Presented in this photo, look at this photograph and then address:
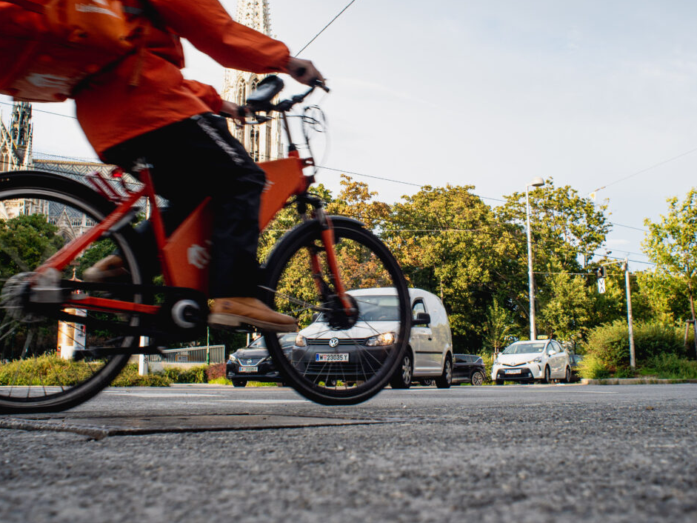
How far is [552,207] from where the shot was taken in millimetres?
41187

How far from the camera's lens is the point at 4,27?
7.21ft

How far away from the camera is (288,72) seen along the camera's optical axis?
3.03m

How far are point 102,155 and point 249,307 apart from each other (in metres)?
0.84

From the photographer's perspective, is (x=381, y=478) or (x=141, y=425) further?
(x=141, y=425)

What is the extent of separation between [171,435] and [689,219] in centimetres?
2883

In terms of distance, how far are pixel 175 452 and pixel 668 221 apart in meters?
29.2

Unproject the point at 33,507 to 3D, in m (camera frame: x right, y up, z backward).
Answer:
(-0.50, -0.39, -1.14)

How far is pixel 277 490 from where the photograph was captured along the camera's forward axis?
125cm

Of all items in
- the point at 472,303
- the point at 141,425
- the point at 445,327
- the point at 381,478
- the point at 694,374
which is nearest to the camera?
the point at 381,478

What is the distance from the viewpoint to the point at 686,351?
969 inches

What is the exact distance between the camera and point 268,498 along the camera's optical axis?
3.90 ft

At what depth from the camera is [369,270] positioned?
13.0ft

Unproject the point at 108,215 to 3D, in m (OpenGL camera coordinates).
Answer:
(-0.98, 0.19, -2.83)

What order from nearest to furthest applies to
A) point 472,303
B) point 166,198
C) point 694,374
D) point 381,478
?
point 381,478 < point 166,198 < point 694,374 < point 472,303

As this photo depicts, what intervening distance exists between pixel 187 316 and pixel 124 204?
534 millimetres

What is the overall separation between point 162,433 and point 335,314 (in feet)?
5.11

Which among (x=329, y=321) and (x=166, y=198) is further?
(x=329, y=321)

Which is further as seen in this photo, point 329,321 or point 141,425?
point 329,321

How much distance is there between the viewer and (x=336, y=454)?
5.50ft

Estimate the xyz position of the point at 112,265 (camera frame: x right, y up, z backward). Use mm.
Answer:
(-981, -15, -2889)

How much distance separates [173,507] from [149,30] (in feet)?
6.43

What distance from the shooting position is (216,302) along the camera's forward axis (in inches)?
113
